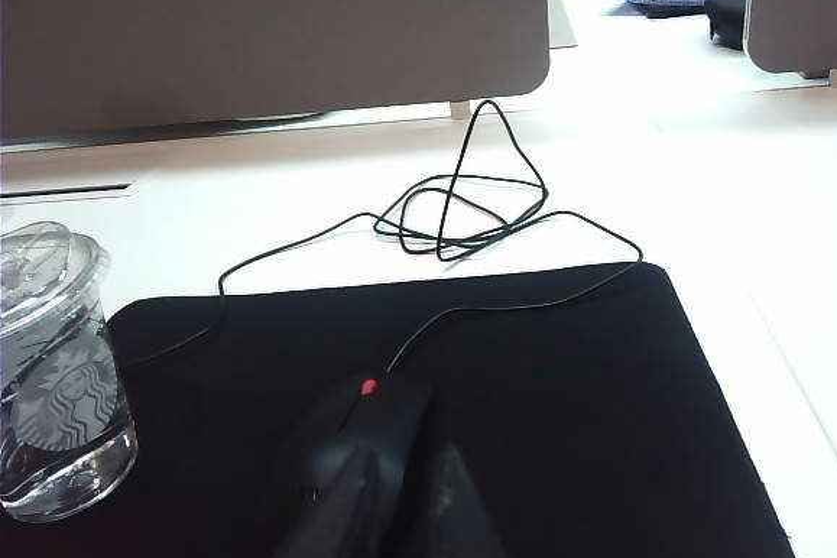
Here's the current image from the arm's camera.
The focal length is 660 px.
- how far sideways is the cup at <68, 447> from the tool tip
- 16.4 centimetres left
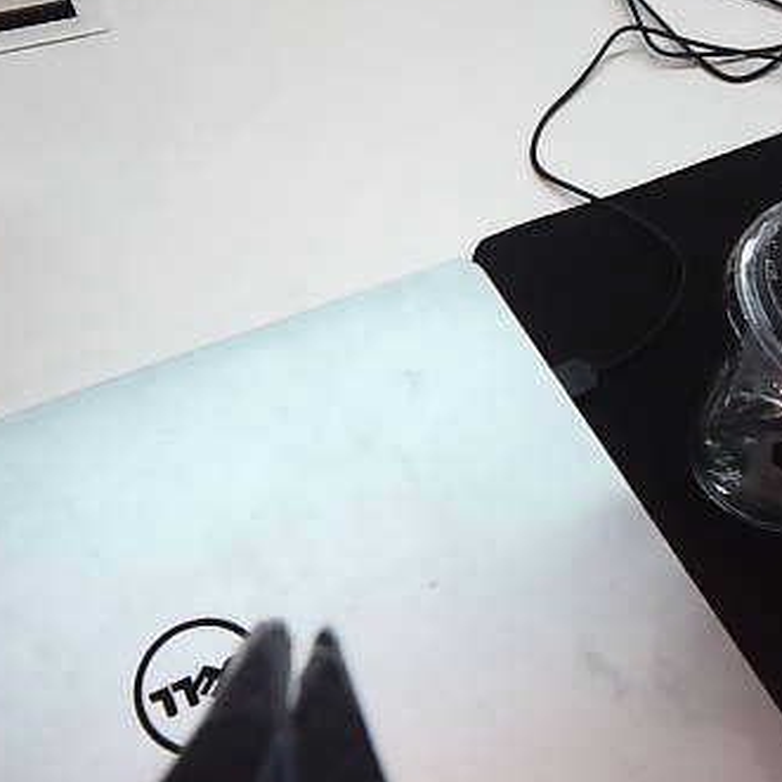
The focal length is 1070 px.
- how far sideways is the laptop at <1, 613> from the tool tip
- 11.8 centimetres left
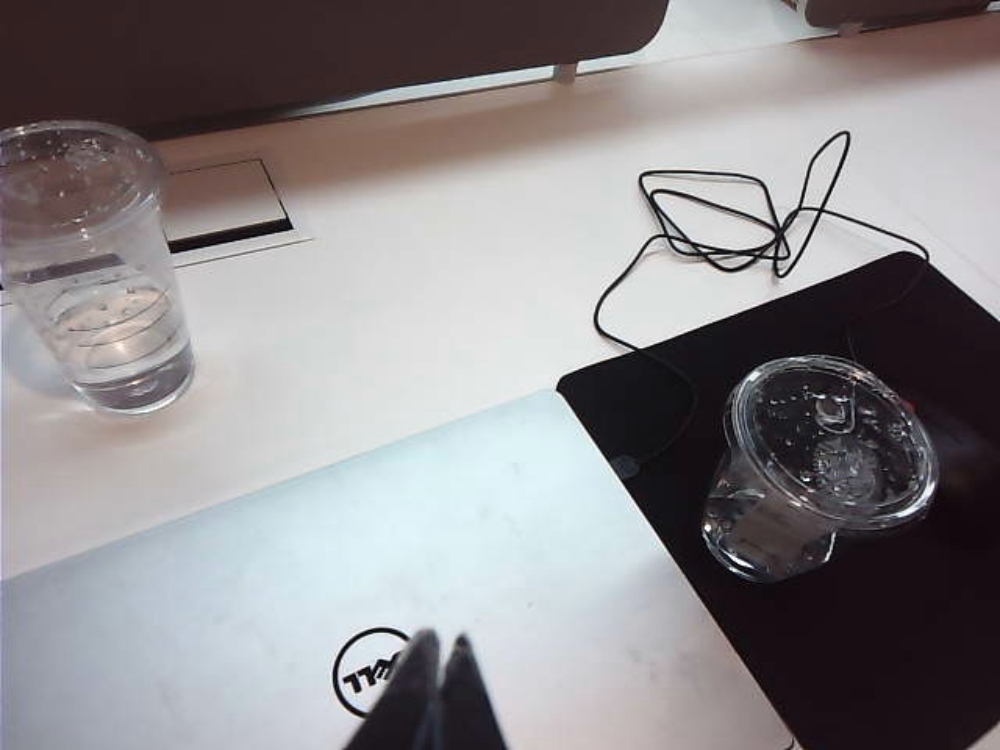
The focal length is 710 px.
- how far sideways is the round Dell logo at <366, 660> from the tool tip
- 6.1 centimetres left
